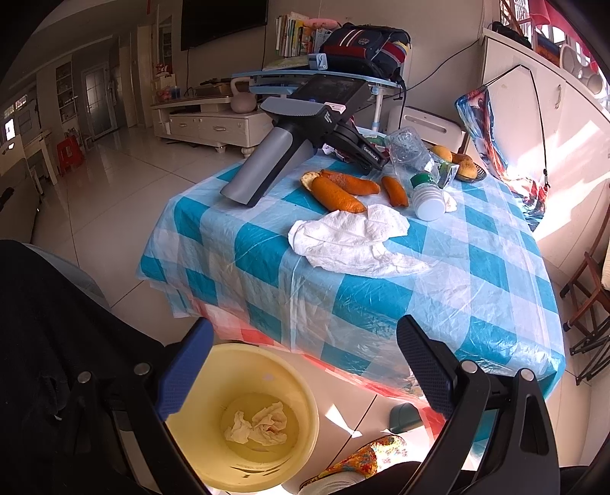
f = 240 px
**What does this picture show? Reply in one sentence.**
A gripper's view of a sunlit, tiled living room, with a cluttered table under a blue and white checked cover and a pale yellow bin on the floor in front of it.

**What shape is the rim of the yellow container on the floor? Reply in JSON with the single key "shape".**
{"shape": "round"}

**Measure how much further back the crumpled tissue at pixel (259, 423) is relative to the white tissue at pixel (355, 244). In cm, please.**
18.9

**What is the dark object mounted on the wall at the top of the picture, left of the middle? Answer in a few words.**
a flat-screen television

